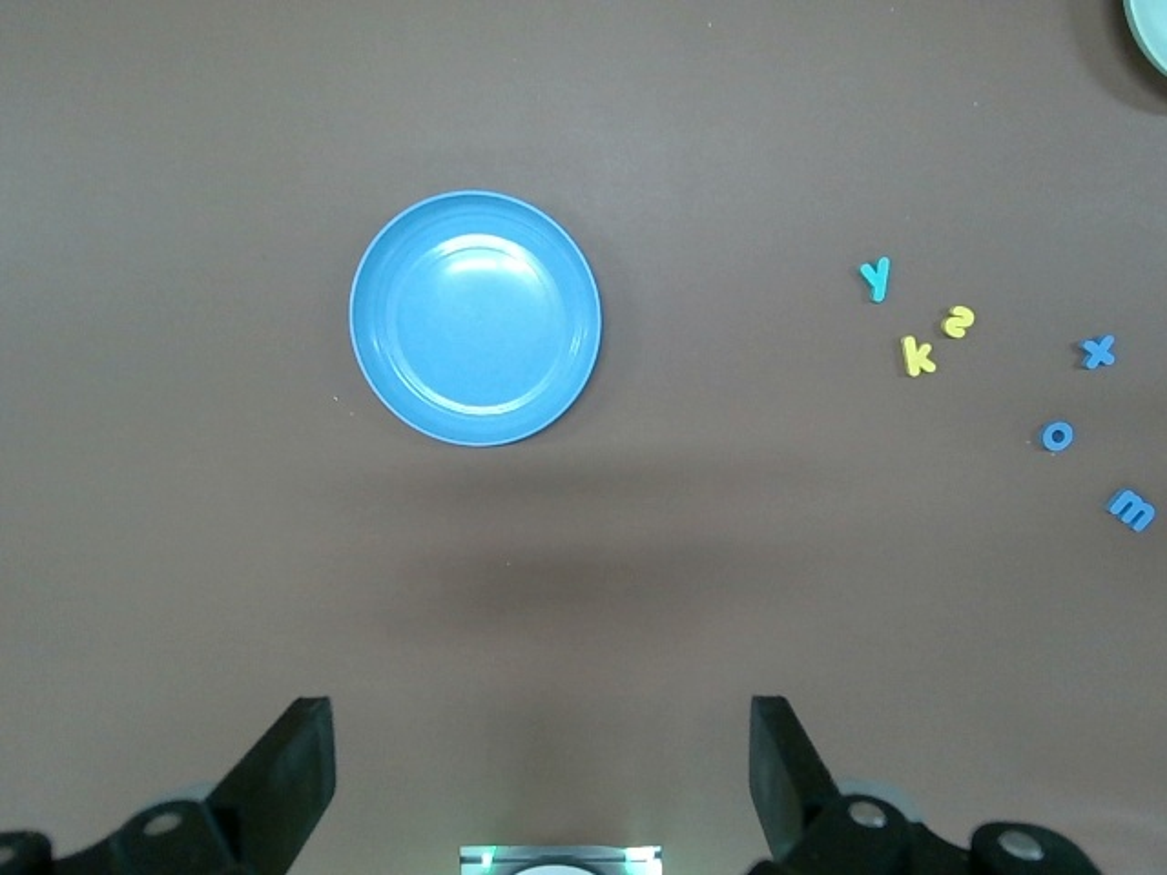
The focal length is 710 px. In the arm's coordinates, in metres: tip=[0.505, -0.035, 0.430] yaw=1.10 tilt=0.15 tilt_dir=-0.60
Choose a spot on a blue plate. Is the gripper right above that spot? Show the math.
Blue plate: pixel (476, 299)
Spot straight below the gripper: (586, 399)
Gap right in the picture ≈ -0.086 m
Gap up in the picture ≈ 0.083 m
Picture right, in the arm's axes = (cos(yaw), sin(yaw)) = (cos(1.10), sin(1.10)) = (0.454, 0.891)
Picture up, in the arm's axes = (-sin(yaw), cos(yaw)) = (-0.891, 0.454)
Move = gap right * picture right + gap up * picture up = -0.086 * (0.454, 0.891) + 0.083 * (-0.891, 0.454) = (-0.113, -0.039) m
Target = tip + move = (0.505, -0.035) + (-0.113, -0.039) = (0.392, -0.074) m
Length of the move = sqrt((-0.113)^2 + (-0.039)^2) = 0.120 m
Lined up (within 0.02 m)? 0.120 >= 0.02, so no
